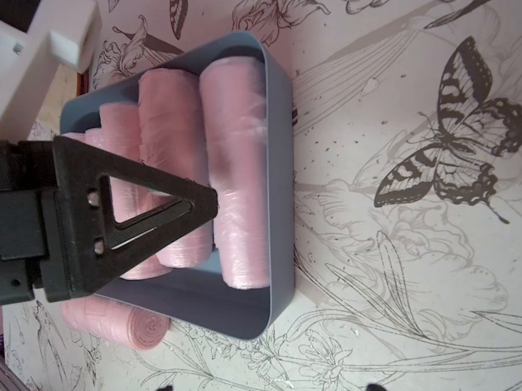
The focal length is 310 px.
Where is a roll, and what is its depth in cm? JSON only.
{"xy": [231, 79], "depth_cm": 19.0}
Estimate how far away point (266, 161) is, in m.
0.198
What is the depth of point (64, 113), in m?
0.320
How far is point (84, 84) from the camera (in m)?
0.366
